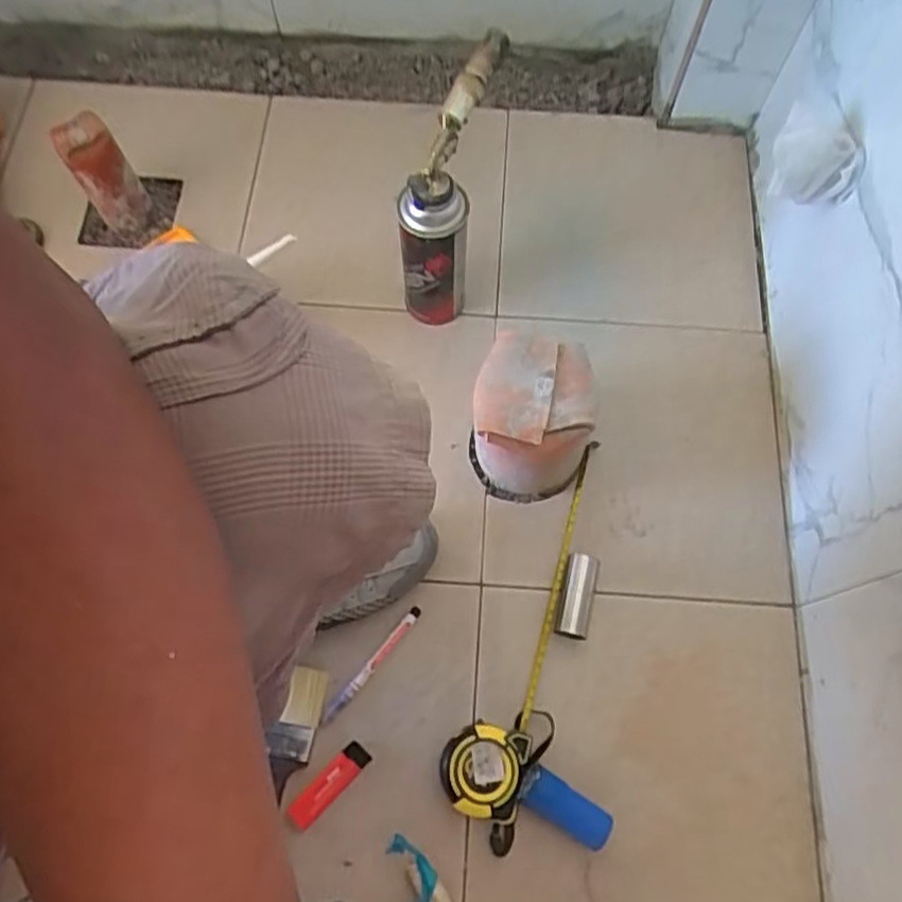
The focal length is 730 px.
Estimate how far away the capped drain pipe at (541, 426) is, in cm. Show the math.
Endpoints: (532, 332), (532, 501)
True size: about 15.7 cm
Apparent size = 501 - 332 = 169 px
Distance from the camera = focal length * true size / apparent size = 730 * 15.7 / 169 = 67.8 cm
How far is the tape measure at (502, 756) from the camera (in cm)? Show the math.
Endpoints: (583, 454), (606, 840)
True size: about 35.6 cm
Apparent size = sqrt((606 - 583)^2 + (840 - 454)^2) = 387 px
Distance from the camera = focal length * true size / apparent size = 730 * 35.6 / 387 = 67.2 cm
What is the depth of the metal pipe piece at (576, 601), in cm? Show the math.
Endpoints: (584, 553), (569, 637)
True size: about 8.0 cm
Apparent size = sqrt((584 - 569)^2 + (637 - 553)^2) = 85 px
Distance from the camera = focal length * true size / apparent size = 730 * 8.0 / 85 = 68.7 cm
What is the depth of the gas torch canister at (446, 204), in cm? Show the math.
Endpoints: (491, 29), (440, 325)
True size: about 29.1 cm
Apparent size = sqrt((491 - 440)^2 + (325 - 29)^2) = 300 px
Distance from the camera = focal length * true size / apparent size = 730 * 29.1 / 300 = 70.8 cm
